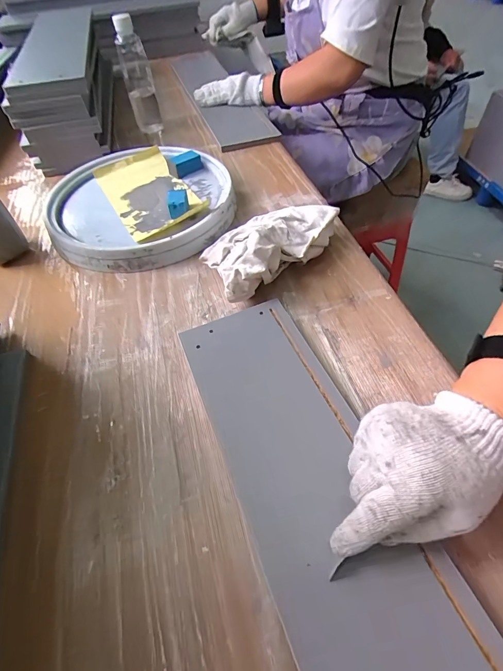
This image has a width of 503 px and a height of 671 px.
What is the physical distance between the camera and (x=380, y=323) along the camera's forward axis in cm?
41.4

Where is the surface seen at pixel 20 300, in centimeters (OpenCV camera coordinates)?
(-31.3, -4.8, 47.4)

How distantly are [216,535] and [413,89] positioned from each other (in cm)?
102.9

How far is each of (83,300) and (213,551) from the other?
1.124ft

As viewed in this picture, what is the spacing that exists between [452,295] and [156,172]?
1.616 meters

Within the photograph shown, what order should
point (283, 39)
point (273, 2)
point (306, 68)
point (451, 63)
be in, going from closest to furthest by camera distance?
point (306, 68) < point (273, 2) < point (283, 39) < point (451, 63)

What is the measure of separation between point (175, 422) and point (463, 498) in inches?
9.82

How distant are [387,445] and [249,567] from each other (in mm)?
147

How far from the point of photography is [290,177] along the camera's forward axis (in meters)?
0.642

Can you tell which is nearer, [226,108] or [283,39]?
[226,108]

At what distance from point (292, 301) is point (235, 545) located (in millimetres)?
274

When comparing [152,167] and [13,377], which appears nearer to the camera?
[13,377]

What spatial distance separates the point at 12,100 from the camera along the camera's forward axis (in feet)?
1.972

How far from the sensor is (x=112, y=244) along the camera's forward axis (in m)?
0.516

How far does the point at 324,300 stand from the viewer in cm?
44.3

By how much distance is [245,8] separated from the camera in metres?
1.075

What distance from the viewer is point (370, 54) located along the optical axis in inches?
26.49

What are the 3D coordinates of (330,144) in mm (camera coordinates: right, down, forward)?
(194, -469, 858)

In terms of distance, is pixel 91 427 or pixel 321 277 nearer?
pixel 91 427

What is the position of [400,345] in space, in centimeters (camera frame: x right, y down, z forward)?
(16.6, 1.1, 39.0)

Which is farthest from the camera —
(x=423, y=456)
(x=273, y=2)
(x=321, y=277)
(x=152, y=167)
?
(x=273, y=2)

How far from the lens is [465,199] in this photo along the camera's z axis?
2025 mm

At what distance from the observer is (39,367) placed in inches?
16.02
